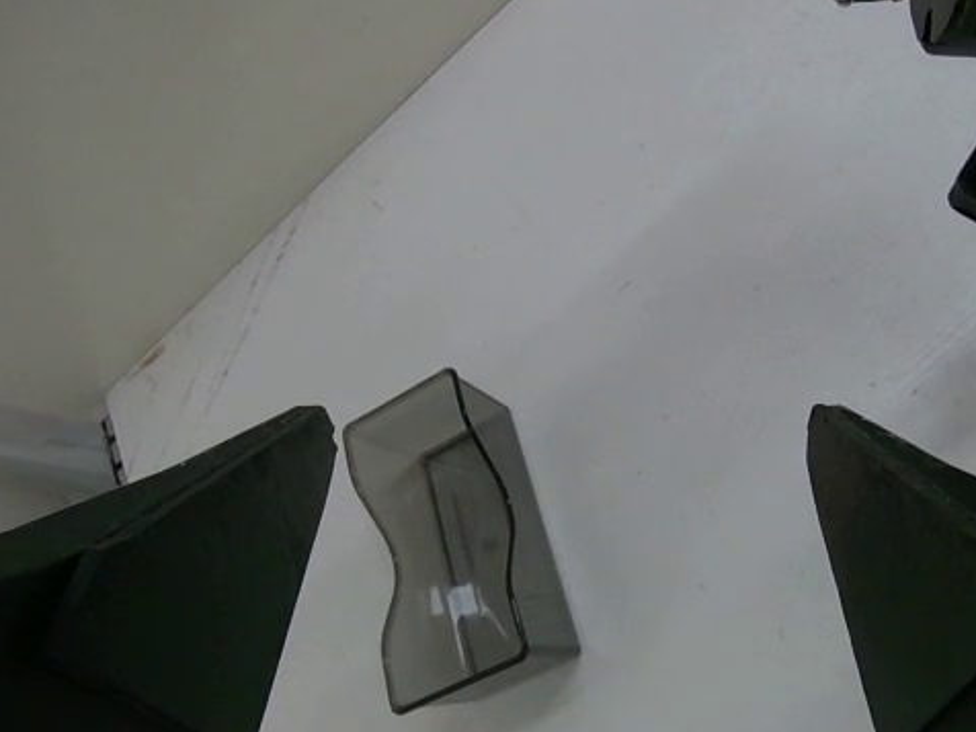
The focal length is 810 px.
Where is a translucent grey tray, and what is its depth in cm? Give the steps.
Location: (476, 622)
Edges: (402, 395), (490, 692)
Size in the image = sqrt((490 - 402)**2 + (692 - 395)**2) = 310 px
Actual size ~ 16.8 cm
Distance from the camera = focal length * actual size / size in the image = 810 * 16.8 / 310 = 43.9 cm
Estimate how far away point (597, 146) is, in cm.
53.2
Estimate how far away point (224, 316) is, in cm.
64.1
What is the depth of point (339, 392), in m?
0.559
